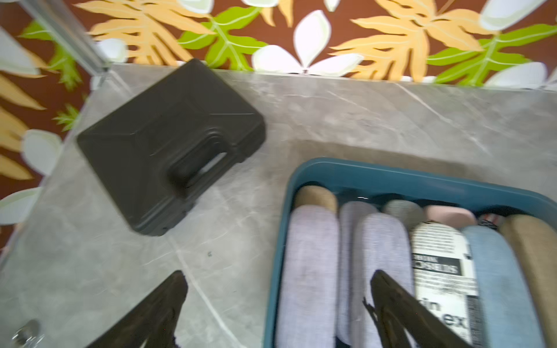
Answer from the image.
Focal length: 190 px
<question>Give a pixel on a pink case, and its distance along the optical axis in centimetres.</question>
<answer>[448, 215], 27.2 cm</answer>
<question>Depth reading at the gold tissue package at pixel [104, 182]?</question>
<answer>This image doesn't seem to have a gold tissue package in it.</answer>
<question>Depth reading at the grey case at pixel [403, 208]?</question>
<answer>27.1 cm</answer>
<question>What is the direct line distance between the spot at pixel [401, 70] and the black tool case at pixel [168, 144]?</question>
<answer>46.8 cm</answer>
